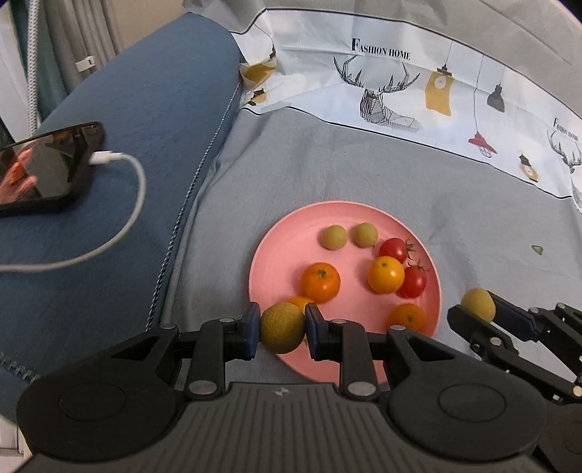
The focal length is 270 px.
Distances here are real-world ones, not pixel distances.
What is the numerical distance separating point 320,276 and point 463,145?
419 mm

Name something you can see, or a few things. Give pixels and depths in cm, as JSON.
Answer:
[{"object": "smooth round pink plate", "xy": [287, 233], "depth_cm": 28.7}]

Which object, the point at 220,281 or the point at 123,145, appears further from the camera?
the point at 220,281

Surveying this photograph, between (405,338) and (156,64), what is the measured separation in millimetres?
355

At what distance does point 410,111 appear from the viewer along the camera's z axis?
0.447 meters

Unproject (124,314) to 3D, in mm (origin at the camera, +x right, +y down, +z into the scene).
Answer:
(-121, 54, 175)

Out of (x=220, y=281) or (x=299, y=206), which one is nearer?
(x=220, y=281)

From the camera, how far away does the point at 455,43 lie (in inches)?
14.09

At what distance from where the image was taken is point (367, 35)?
15.72 inches

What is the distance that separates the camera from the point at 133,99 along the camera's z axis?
20.7 centimetres

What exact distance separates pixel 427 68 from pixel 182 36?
0.467 m

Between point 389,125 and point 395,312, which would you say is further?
point 389,125

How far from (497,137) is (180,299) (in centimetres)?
67.5

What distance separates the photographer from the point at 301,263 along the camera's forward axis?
278 millimetres

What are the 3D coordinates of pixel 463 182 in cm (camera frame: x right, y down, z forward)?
(29.6, -9.9, 36.6)

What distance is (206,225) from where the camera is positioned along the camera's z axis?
0.281m

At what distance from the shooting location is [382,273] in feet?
0.819

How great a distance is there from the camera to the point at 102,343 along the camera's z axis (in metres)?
0.146
